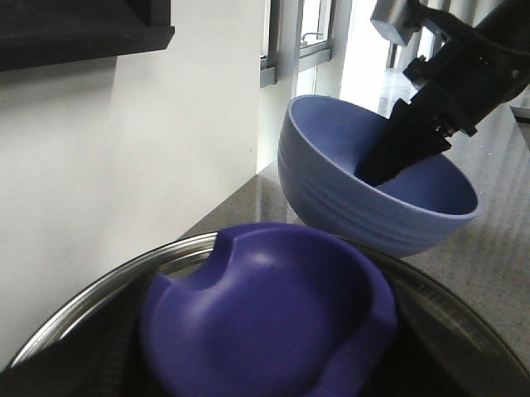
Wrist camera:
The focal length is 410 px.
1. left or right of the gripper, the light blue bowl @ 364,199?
right
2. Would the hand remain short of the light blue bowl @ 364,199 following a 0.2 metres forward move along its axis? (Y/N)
N
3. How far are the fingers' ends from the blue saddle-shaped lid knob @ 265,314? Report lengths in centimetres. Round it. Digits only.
2
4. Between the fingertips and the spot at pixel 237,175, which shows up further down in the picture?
the fingertips
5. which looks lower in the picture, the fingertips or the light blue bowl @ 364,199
the fingertips
